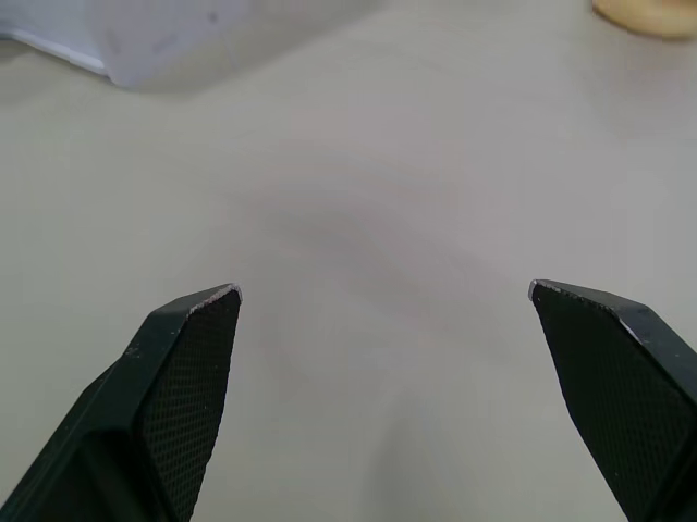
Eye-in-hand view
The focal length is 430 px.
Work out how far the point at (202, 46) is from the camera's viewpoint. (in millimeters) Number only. 296
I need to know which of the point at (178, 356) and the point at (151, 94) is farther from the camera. point at (151, 94)
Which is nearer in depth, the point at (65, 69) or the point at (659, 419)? point at (659, 419)
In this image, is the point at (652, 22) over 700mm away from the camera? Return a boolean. false
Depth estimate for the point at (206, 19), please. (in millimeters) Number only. 291
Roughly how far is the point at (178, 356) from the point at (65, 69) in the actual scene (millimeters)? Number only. 297
